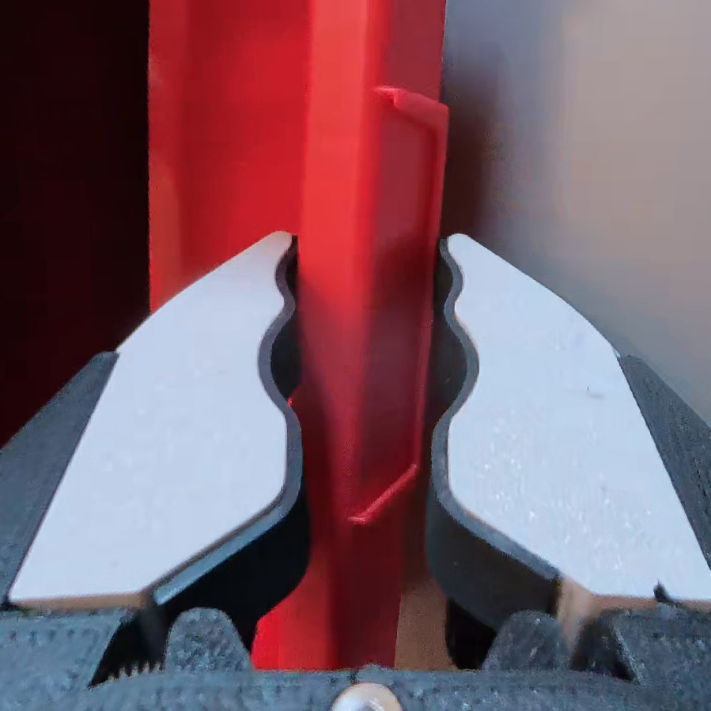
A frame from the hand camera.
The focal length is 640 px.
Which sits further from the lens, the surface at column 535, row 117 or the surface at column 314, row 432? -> The surface at column 535, row 117
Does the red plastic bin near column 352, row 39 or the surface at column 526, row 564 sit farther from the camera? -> The red plastic bin near column 352, row 39
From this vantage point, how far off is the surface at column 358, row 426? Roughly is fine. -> 11cm
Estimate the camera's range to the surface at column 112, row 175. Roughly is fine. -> 16cm
